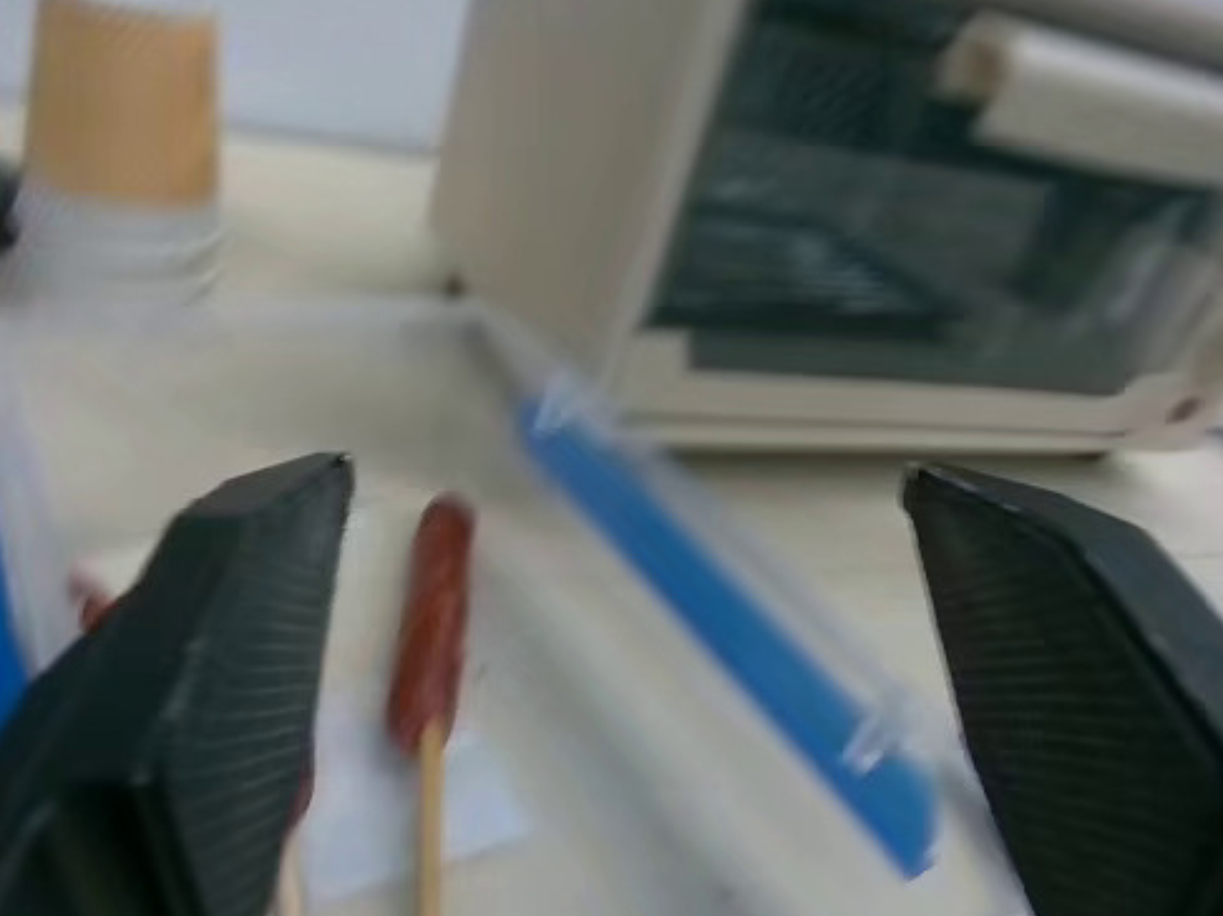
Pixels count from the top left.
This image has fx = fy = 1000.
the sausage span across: 1.6 cm
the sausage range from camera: 21.9 cm
